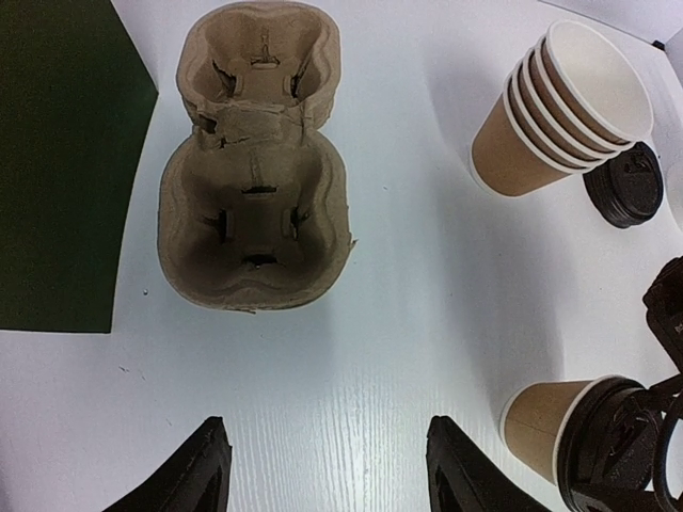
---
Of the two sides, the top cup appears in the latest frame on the right.
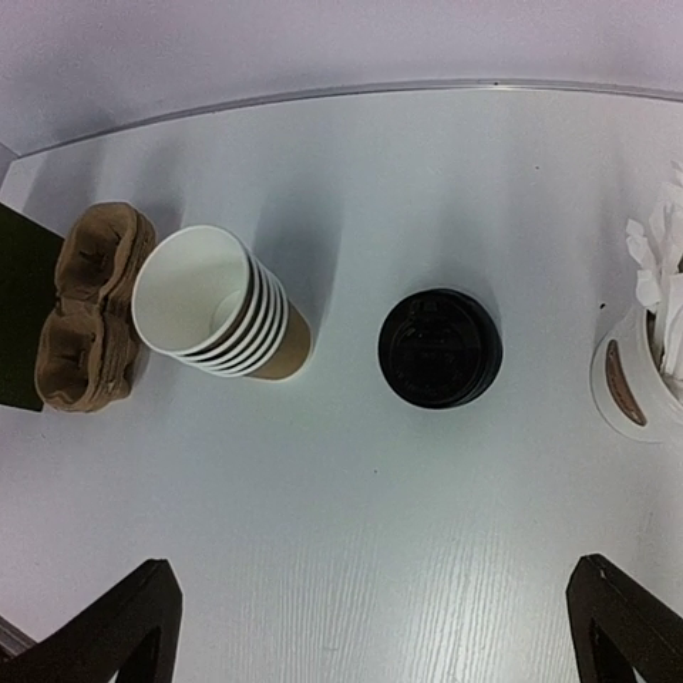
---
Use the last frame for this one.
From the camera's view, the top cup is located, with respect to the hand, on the left.
